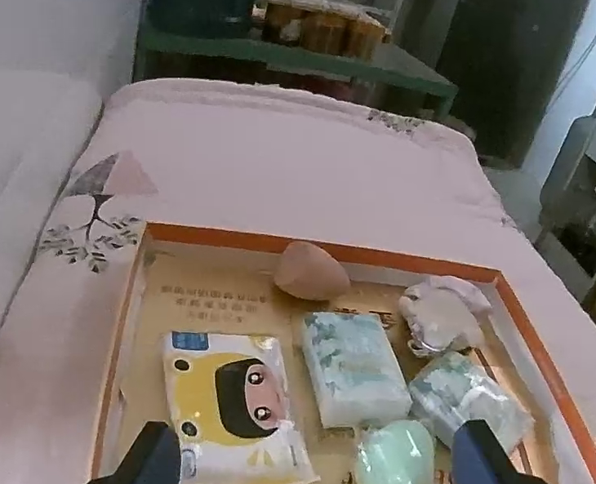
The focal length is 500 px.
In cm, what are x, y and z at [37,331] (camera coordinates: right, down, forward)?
(-17.0, 5.4, 29.0)

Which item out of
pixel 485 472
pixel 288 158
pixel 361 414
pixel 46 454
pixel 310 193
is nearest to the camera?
pixel 485 472

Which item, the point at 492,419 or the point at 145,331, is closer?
the point at 492,419

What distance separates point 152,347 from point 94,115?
0.450m

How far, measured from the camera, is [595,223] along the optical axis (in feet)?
5.059

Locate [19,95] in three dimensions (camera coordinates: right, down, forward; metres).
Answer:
(-0.199, -0.110, 0.310)

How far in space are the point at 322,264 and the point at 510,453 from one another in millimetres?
183

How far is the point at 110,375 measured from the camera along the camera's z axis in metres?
0.242

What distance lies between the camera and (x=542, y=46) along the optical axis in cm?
216.8

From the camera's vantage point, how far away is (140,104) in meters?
0.643

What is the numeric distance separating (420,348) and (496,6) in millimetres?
2234

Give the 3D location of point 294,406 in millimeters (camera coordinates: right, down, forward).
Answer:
(-3, 96, 284)

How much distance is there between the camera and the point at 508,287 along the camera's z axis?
39.7 cm

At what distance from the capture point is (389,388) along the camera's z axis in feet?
0.894

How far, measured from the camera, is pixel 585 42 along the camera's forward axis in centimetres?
208.0

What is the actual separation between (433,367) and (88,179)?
365 mm

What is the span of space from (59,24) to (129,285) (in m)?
0.258

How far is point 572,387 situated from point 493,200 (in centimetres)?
33.8

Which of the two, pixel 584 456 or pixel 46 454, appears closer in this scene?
pixel 46 454

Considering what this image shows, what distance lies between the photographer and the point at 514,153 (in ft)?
8.291

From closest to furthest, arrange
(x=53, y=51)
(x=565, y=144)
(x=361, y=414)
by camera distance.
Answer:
(x=361, y=414), (x=53, y=51), (x=565, y=144)

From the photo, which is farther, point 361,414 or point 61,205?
point 61,205

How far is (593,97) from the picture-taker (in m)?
2.052
